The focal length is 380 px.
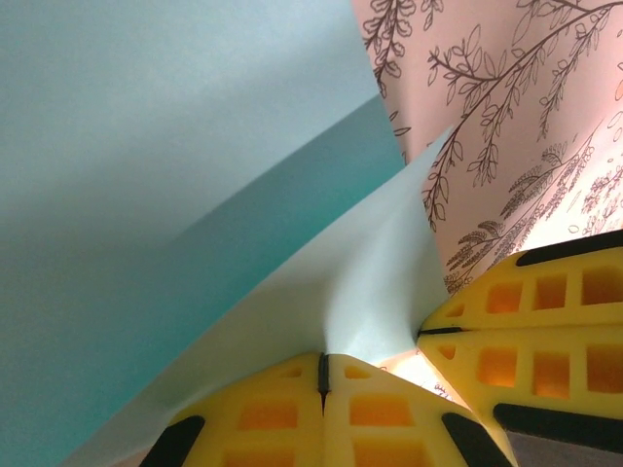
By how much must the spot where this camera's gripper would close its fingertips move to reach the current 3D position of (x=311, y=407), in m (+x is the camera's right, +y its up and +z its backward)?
(-0.002, 0.004, 0.028)

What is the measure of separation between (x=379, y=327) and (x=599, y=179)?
0.436 feet

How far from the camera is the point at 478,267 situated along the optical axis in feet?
0.416

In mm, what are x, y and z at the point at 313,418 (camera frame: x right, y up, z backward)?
(0, -30, -62)

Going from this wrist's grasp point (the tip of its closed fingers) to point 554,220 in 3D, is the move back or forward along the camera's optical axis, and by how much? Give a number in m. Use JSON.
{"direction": "forward", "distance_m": 0.057}

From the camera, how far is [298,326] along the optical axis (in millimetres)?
82

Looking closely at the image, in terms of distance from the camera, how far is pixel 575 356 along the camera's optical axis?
0.258 ft

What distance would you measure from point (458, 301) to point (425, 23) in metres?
0.076

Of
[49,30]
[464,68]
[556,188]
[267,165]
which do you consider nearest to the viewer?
[49,30]

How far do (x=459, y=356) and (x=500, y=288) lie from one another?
0.023 meters

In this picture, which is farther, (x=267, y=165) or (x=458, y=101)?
(x=458, y=101)

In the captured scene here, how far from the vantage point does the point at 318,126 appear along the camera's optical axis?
0.068 meters

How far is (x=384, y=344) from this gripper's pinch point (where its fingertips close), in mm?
23

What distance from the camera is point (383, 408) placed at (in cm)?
7.0

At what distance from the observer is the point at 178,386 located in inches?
2.72

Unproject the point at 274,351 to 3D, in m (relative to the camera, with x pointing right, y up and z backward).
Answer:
(-0.009, -0.025, -0.081)

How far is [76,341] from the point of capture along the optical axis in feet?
0.179

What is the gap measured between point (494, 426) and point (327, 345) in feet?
0.131

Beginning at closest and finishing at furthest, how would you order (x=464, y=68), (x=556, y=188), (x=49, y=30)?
(x=49, y=30) < (x=464, y=68) < (x=556, y=188)

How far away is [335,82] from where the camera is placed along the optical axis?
67 millimetres

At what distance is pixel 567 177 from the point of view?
5.62 inches

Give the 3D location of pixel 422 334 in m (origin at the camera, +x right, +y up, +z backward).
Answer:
(0.033, -0.031, -0.116)

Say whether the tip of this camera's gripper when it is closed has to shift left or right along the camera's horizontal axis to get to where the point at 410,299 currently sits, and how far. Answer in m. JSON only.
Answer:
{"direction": "right", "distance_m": 0.025}

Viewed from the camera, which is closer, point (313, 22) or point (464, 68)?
point (313, 22)

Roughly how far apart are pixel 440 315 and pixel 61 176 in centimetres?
10.2
